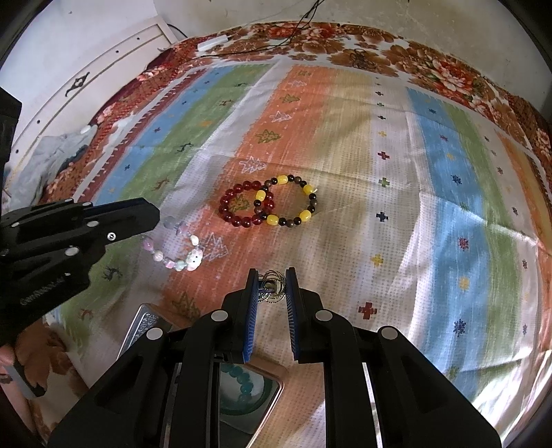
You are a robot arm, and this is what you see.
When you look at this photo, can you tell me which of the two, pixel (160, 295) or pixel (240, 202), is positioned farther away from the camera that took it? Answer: pixel (240, 202)
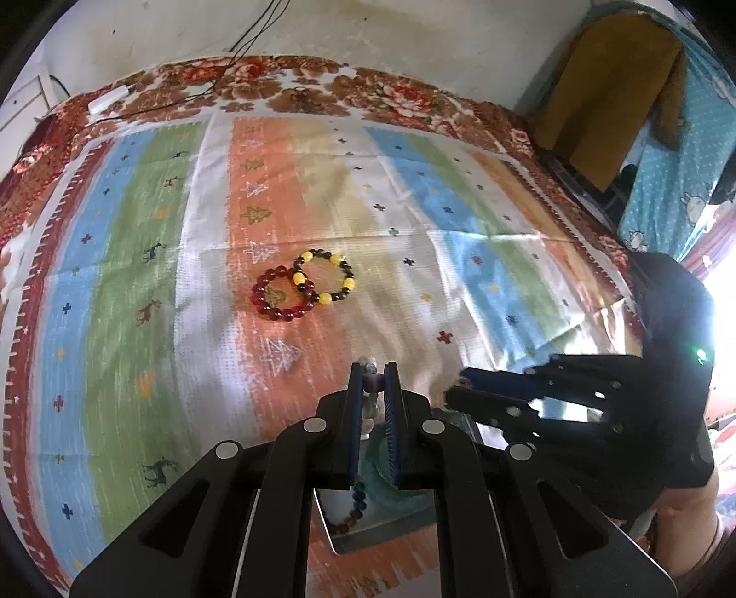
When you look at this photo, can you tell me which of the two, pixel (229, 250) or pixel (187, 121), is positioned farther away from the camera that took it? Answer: pixel (187, 121)
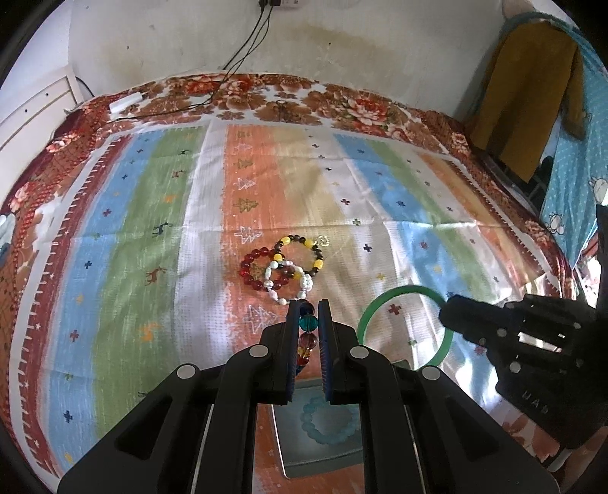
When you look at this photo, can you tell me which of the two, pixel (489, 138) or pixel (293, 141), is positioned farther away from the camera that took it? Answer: pixel (489, 138)
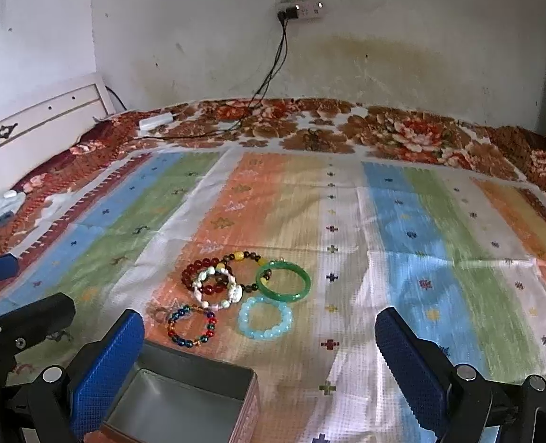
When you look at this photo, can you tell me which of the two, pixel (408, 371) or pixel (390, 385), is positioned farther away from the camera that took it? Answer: pixel (390, 385)
